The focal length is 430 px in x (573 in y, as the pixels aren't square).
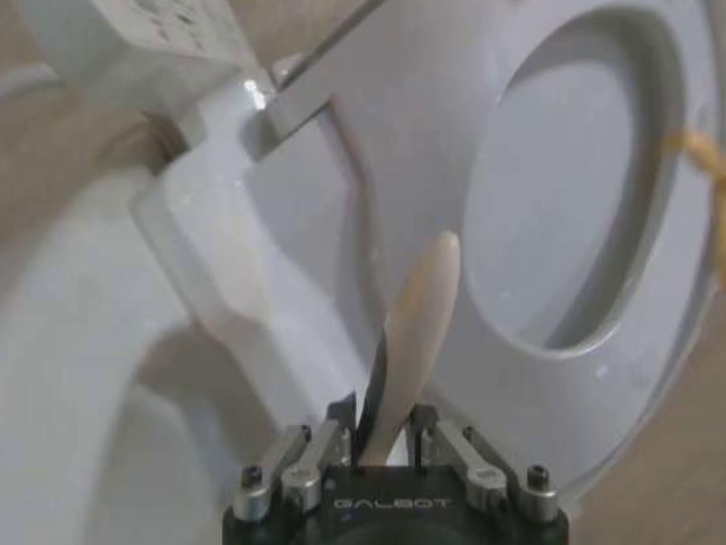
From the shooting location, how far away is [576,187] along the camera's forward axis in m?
0.456

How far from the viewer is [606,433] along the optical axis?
398 mm

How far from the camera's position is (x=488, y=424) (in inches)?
14.73

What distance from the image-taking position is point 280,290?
32.5 cm

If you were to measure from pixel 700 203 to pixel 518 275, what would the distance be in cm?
21.6

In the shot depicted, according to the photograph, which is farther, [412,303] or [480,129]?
[480,129]

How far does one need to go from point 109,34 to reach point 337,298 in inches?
9.01

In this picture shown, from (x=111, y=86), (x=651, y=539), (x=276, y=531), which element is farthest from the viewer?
(x=651, y=539)

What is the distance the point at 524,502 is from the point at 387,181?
0.244 m

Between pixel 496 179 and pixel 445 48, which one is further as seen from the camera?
pixel 496 179

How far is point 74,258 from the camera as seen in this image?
0.810 ft

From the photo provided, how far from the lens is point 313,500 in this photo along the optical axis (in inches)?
4.68

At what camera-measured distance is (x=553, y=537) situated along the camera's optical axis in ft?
0.365

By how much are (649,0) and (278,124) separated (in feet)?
1.239

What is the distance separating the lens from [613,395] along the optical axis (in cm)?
39.6

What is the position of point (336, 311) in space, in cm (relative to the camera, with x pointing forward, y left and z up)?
(36.4, 2.3, -2.5)

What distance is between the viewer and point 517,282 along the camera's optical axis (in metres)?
0.445

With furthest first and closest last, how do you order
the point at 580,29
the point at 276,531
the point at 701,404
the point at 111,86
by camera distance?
the point at 701,404 > the point at 580,29 > the point at 111,86 > the point at 276,531

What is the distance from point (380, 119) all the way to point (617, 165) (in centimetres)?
30.7

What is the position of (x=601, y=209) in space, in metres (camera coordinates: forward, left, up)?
(0.468, -0.264, 0.052)

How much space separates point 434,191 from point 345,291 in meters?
0.099

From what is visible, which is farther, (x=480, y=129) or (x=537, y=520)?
(x=480, y=129)

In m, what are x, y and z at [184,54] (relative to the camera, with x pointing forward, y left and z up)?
(0.235, 0.098, 0.090)
